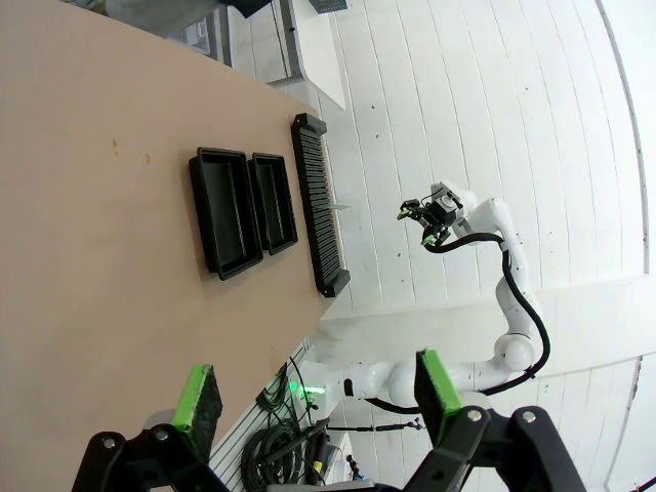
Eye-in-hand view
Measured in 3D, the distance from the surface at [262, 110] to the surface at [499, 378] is 0.89 m.
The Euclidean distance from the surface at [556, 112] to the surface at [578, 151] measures 0.26 m.
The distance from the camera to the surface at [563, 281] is 1.87 m.
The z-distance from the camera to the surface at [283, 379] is 1.01 m.
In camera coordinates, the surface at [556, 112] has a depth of 1.73 m.
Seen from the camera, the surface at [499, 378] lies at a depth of 0.89 m.
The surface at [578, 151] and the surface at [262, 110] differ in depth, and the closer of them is the surface at [262, 110].
